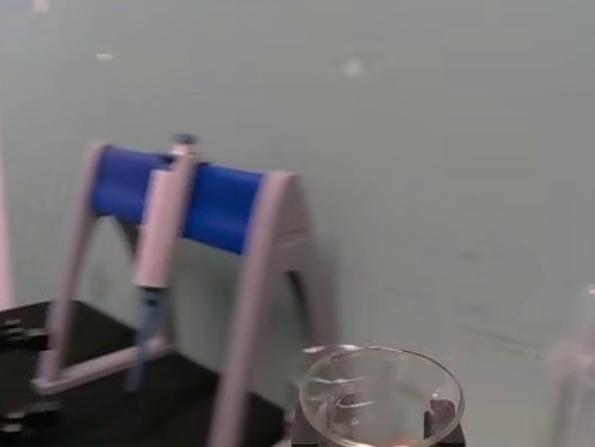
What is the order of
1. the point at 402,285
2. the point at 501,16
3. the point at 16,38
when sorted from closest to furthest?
the point at 501,16
the point at 402,285
the point at 16,38

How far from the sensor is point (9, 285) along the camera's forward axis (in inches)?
43.69

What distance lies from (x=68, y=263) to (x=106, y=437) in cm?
18.8

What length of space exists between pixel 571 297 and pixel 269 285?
0.224 m

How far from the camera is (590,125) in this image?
1.151 ft

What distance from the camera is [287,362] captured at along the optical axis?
1.957 ft

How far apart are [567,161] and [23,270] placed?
38.40 inches

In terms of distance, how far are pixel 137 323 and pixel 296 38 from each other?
1.554 feet

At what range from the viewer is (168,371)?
68.2 cm

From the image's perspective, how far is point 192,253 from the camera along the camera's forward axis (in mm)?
686

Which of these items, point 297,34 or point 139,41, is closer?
point 297,34

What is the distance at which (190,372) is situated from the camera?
67.9 centimetres

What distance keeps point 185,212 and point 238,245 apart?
71 mm

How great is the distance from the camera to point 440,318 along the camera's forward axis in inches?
17.89

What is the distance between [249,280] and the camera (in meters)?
0.436

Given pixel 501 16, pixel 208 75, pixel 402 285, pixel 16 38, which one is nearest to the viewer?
pixel 501 16

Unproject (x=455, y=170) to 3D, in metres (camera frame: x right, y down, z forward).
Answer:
(0.123, -0.041, 0.426)

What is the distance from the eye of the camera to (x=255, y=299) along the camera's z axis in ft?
1.416

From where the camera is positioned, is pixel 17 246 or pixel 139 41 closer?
pixel 139 41

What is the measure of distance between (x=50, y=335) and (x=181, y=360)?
0.267m

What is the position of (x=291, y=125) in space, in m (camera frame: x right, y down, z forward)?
(-0.004, -0.094, 0.544)

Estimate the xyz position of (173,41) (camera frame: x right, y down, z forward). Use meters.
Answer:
(-0.140, -0.206, 0.656)

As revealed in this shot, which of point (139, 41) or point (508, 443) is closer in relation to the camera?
point (508, 443)
